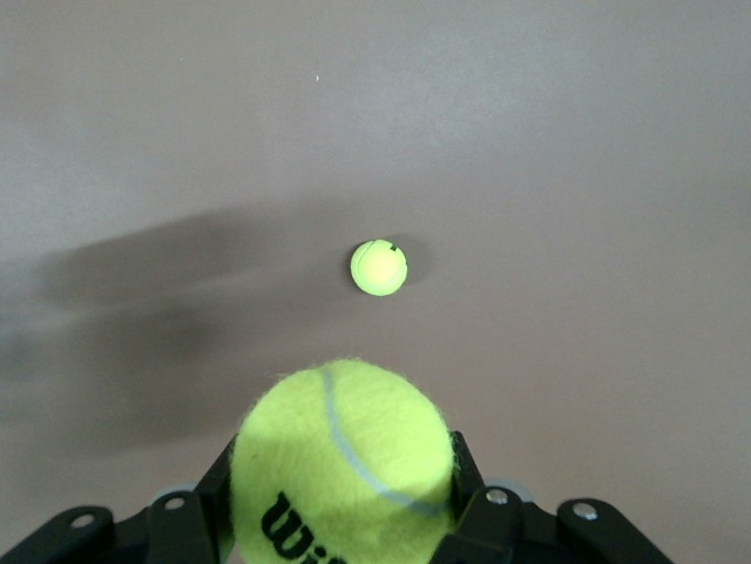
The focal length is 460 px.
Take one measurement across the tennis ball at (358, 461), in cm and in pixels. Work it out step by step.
Actual span ≈ 6.0 cm
Edge pixels: (231, 461), (453, 461)
Span in the image = 453 - 231 = 222 px
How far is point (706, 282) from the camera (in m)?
0.603
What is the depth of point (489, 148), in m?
0.550
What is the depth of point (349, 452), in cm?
10.9
